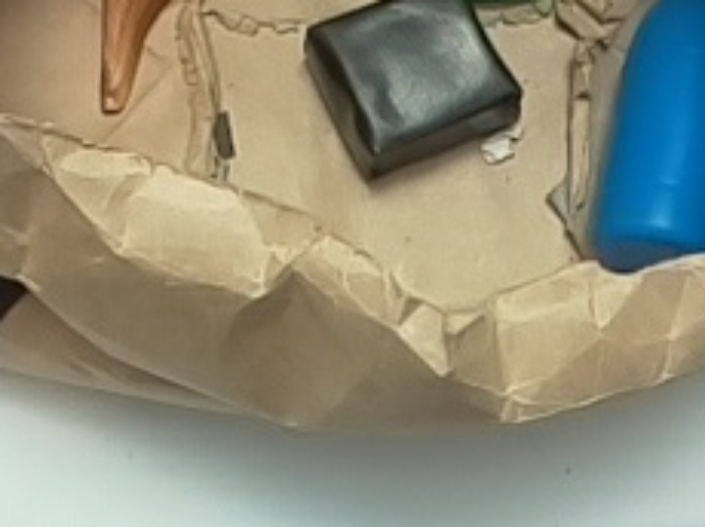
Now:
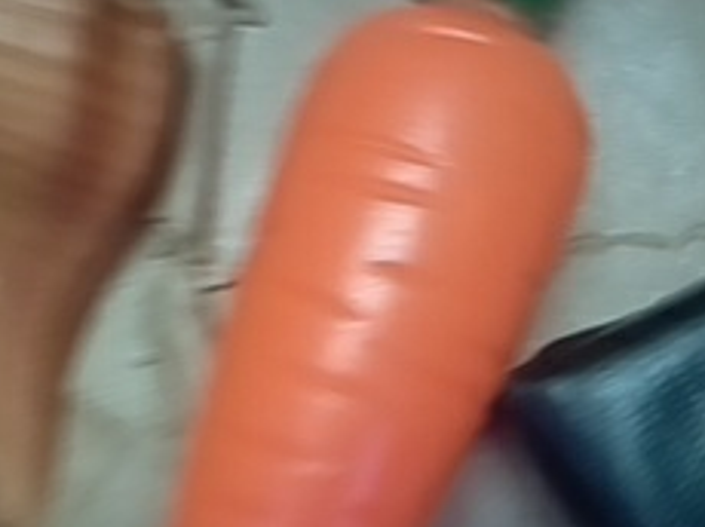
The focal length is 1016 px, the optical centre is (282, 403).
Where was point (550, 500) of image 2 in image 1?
[327, 96]
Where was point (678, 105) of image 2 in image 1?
out of view
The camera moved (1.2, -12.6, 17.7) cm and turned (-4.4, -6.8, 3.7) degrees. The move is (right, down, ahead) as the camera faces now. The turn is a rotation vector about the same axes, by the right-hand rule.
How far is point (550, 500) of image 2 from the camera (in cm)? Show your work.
Match in image 1: (327, 96)
Lens distortion: small
Corrected for the turn = (327, 96) rotated by (4.4, 6.8, -3.7) degrees = (428, -2)
Shift in y = -2 - 500 = -502 px
Pixels from centre = -2 - 403 = -405 px
Depth = (focal length · move down - pixels from centre · move ahead) / shift = (1016 · (-12.6) - (-405) · 17.7) / (-502) = (-12801.6 - (-7168.5)) / (-502) = -5633.1 / (-502) = 11.2 cm
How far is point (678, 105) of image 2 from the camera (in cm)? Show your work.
Match in image 1: out of view, so can't triangulate
Depth ≈ 11.0 cm
